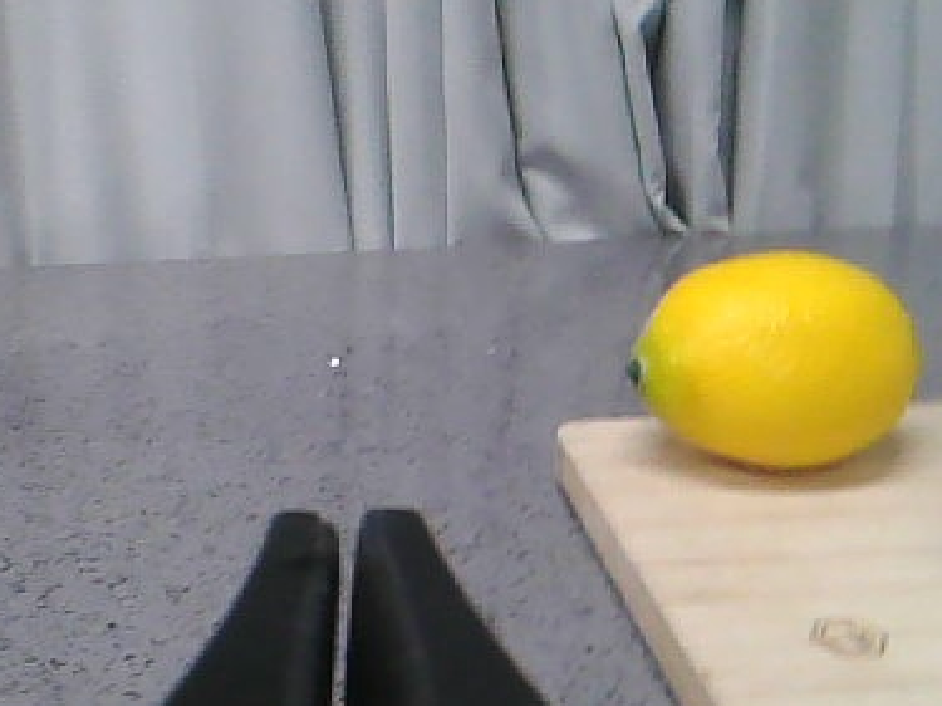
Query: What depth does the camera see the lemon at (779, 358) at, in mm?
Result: 360 mm.
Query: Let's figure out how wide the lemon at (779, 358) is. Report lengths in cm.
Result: 7.8 cm.
